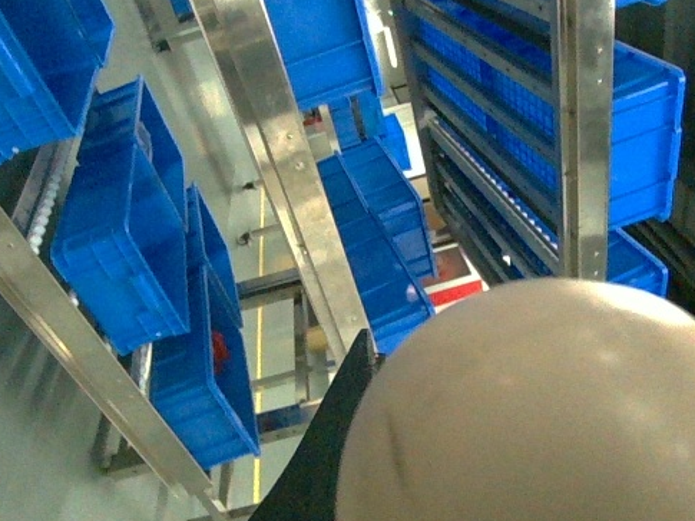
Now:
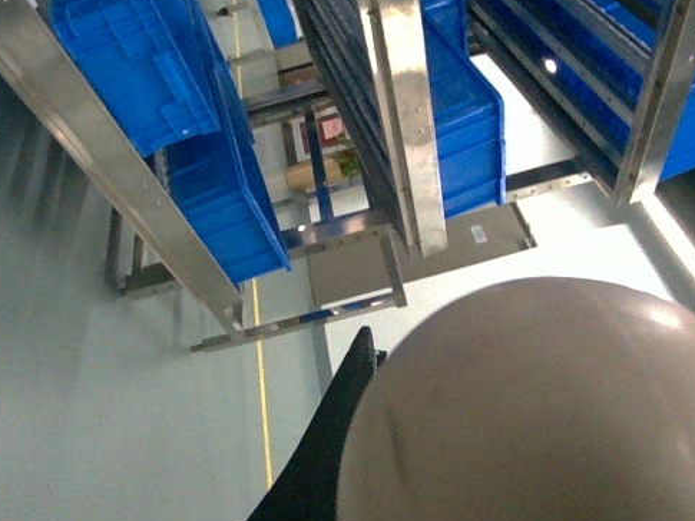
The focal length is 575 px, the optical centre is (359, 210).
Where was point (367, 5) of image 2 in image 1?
[298, 240]
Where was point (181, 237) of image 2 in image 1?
[151, 426]
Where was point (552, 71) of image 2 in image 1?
[508, 263]
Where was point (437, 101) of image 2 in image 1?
[380, 305]
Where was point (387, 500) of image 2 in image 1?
on the gripper
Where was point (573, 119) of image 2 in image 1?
hidden
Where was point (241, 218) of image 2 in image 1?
[209, 407]
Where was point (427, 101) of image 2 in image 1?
[361, 311]
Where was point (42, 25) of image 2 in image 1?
[39, 261]
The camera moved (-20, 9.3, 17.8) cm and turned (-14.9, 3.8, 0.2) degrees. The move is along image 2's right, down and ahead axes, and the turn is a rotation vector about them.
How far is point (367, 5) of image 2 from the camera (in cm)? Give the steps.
Match in image 1: (298, 240)
Lens distortion: small
With the camera's turn undone = (298, 240) rotated by (14.9, -3.8, -0.2) degrees = (257, 88)
Parallax in x = 257 − 367 = -110 px
Pixels from centre = 257 − 359 = -102 px
Depth = (focal length × move right − pixels from centre × move ahead) ÷ parallax = (575 × (-20) − (-102) × 17.8) ÷ (-110) = (-11500 − (-1815.6)) ÷ (-110) = -9684.4 ÷ (-110) = 88.0 cm
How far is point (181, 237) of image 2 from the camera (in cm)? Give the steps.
Match in image 1: (151, 426)
Lens distortion: small
With the camera's turn undone = (151, 426) rotated by (14.9, -3.8, -0.2) degrees = (121, 271)
Parallax in x = 121 − 181 = -60 px
Pixels from centre = 121 − 359 = -238 px
Depth = (focal length × move right − pixels from centre × move ahead) ÷ parallax = (575 × (-20) − (-238) × 17.8) ÷ (-60) = (-11500 − (-4236.4)) ÷ (-60) = -7263.6 ÷ (-60) = 121.1 cm
